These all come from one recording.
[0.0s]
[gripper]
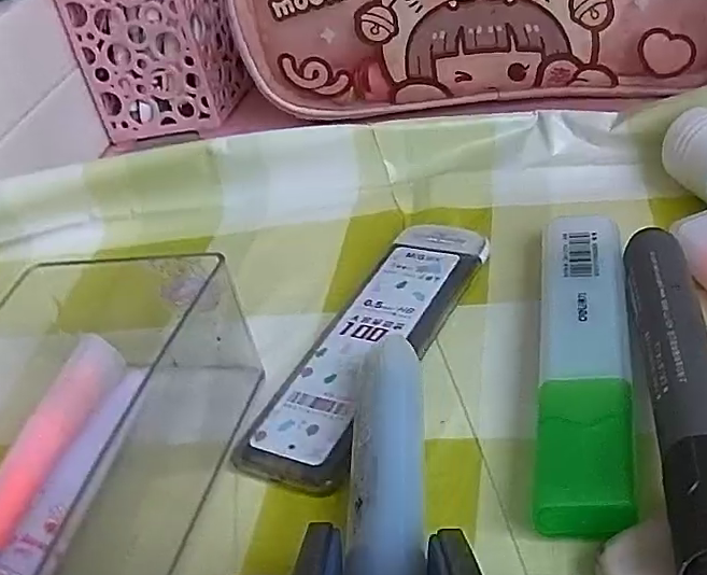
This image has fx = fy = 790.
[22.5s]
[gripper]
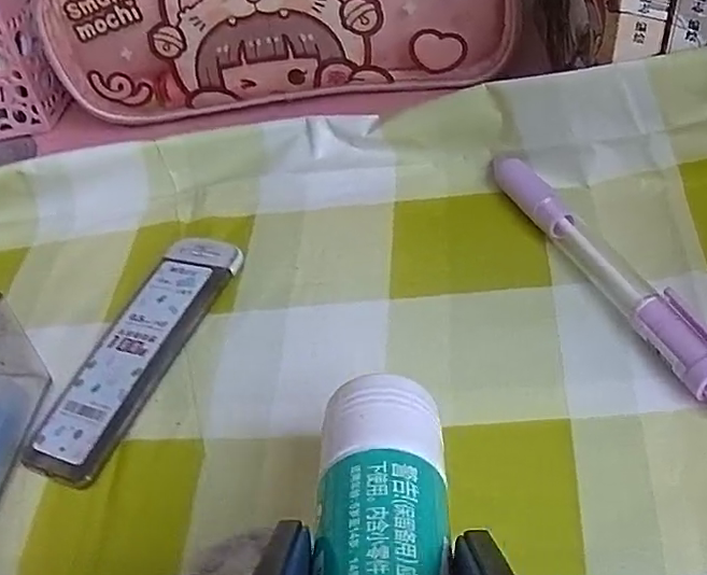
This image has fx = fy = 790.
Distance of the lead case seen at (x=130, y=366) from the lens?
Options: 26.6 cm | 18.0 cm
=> 26.6 cm
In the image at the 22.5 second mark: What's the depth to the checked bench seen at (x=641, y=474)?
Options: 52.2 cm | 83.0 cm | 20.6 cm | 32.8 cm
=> 20.6 cm
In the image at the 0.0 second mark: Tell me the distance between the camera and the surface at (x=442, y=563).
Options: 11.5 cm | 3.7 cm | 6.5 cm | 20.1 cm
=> 11.5 cm
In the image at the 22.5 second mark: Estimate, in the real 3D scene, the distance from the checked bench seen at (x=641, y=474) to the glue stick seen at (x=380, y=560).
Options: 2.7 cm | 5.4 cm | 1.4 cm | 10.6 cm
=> 10.6 cm
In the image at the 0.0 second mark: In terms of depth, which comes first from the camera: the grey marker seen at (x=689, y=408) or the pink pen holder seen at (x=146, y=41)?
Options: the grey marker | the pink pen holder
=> the grey marker
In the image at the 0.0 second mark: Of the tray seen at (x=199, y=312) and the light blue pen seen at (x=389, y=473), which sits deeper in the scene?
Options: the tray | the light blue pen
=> the tray
